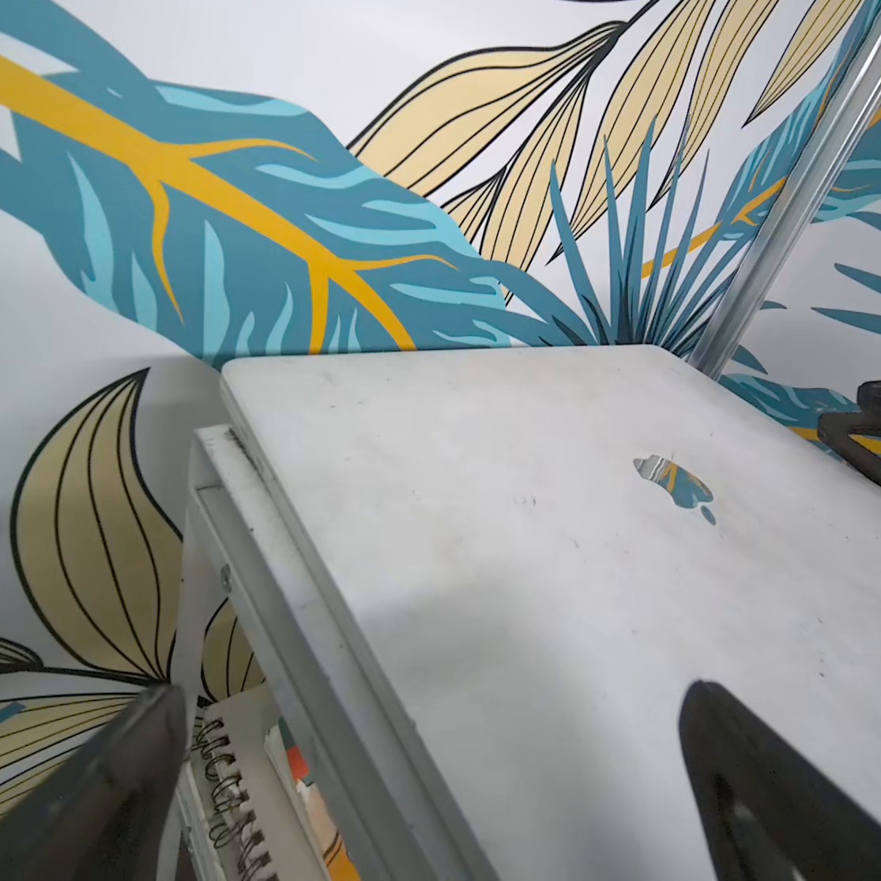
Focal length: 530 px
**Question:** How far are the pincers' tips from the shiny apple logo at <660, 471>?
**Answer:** That's about 16.4 centimetres.

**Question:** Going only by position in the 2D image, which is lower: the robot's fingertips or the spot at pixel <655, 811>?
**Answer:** The spot at pixel <655, 811> is lower in the 2D image.

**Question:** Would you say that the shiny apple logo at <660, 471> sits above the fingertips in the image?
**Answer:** Yes.

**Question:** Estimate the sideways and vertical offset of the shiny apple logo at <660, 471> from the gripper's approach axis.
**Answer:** Move the gripper 9.8 centimetres to the right and 3.7 centimetres down.

